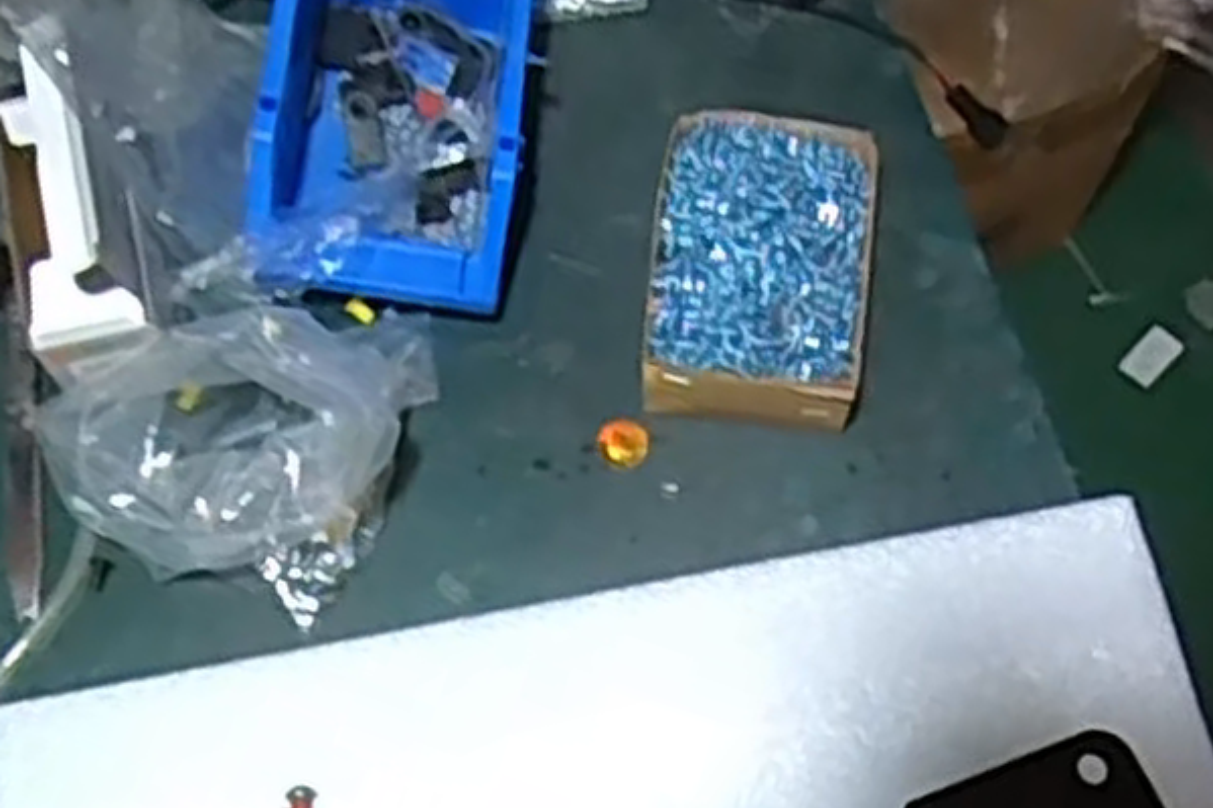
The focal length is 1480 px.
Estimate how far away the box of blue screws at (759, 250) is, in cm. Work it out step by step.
Opposite edges: (759, 112), (759, 421)
True size: about 14.3 cm
Apparent size = 421 - 112 = 309 px
Depth = focal length * true size / apparent size = 1480 * 14.3 / 309 = 68.5 cm
